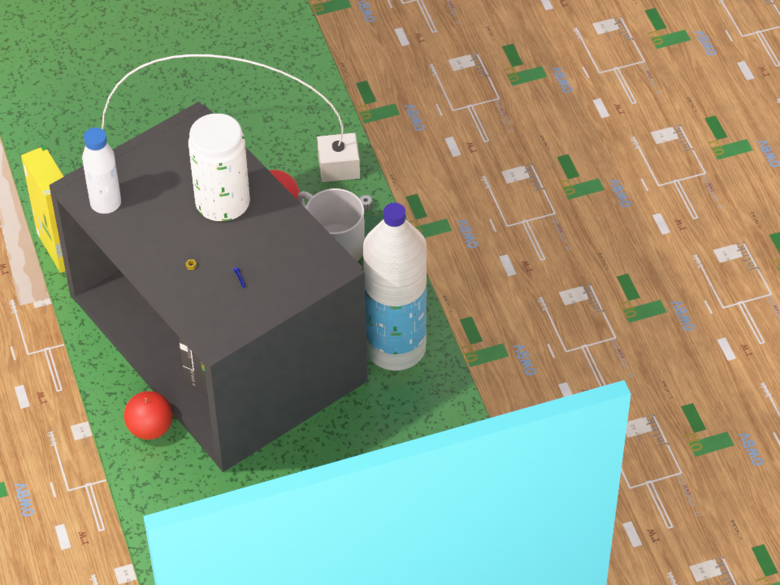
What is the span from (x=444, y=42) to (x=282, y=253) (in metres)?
1.84

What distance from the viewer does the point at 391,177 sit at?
186.98 inches

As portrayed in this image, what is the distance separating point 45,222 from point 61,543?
0.96m

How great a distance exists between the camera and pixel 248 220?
324.7cm

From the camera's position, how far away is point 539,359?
4472mm

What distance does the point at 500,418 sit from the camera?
2641 millimetres

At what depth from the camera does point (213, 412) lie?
10.473ft

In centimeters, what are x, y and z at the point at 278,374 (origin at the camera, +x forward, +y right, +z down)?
(322.1, -15.3, 11.2)

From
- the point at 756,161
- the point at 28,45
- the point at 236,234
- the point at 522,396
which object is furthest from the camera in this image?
the point at 756,161

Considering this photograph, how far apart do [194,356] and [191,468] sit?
15.9cm

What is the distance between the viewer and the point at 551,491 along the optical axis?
2.77 metres

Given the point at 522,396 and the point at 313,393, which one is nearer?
the point at 313,393

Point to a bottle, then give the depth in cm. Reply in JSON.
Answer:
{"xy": [395, 291], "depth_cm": 325.5}

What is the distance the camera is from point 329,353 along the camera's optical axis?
3.27 meters

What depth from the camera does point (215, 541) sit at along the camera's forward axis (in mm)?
2616

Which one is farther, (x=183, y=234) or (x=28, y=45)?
(x=28, y=45)

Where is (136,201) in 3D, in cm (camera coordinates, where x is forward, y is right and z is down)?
(327.0, -35.2, -12.7)

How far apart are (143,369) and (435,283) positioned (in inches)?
50.45
